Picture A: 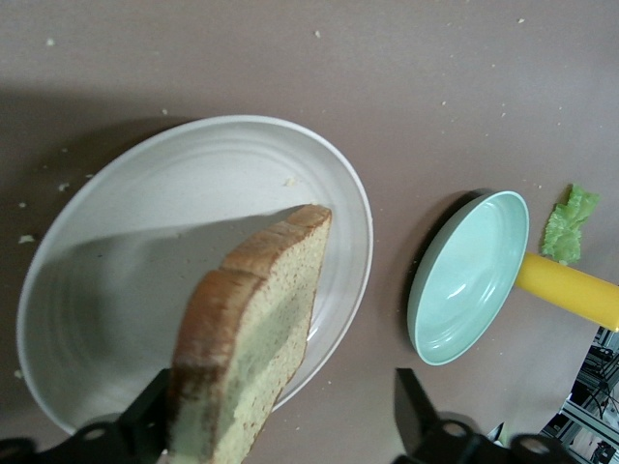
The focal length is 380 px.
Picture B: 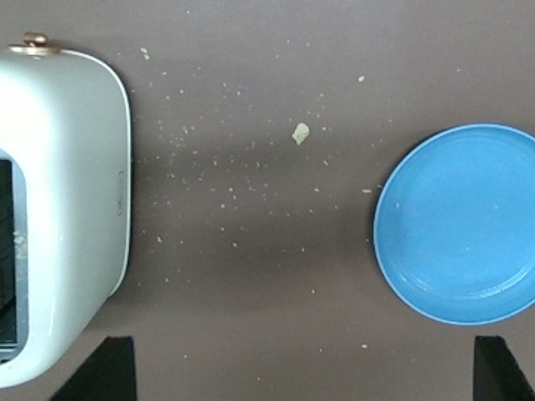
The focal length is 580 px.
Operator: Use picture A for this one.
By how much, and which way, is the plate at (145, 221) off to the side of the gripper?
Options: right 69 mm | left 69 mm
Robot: left 69 mm
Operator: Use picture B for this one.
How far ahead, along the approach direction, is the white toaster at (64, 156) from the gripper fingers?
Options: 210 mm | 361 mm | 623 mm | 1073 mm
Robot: 210 mm
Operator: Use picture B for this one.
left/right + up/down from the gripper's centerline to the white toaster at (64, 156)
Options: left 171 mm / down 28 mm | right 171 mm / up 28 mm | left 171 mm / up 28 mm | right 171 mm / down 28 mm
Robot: left 171 mm / up 28 mm
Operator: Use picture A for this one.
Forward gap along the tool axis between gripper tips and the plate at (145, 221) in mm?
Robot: 18 mm
